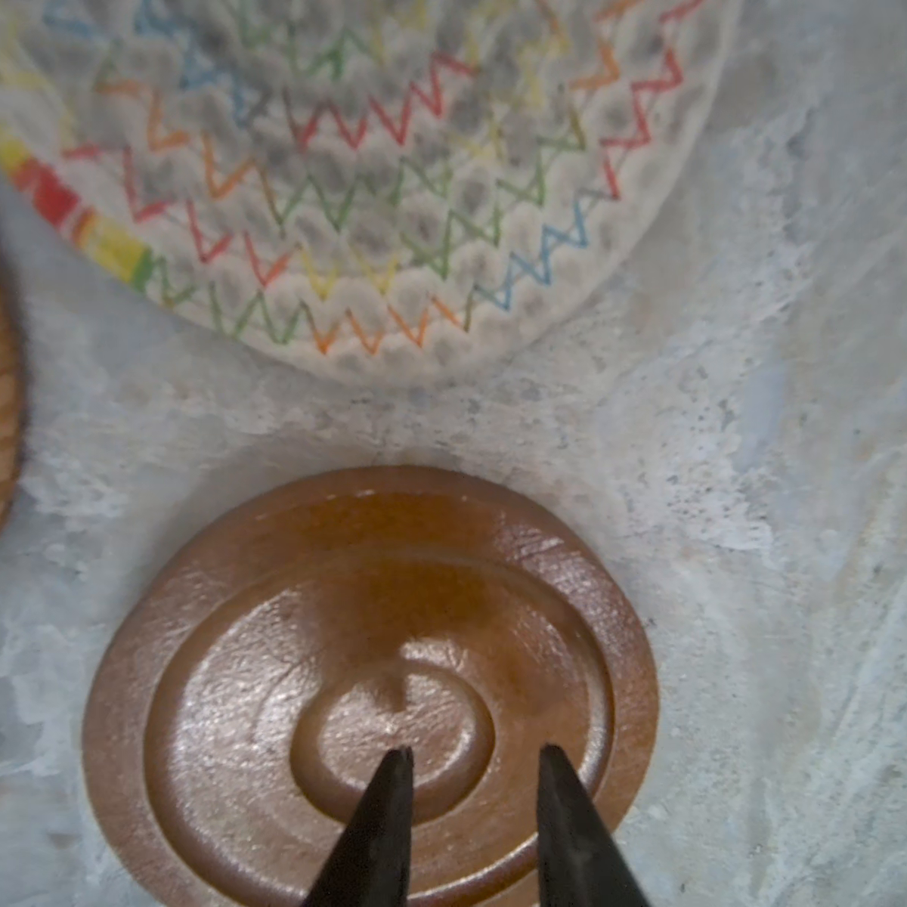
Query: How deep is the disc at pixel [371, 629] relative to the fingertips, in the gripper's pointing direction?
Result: 10 mm
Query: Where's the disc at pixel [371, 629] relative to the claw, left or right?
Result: left
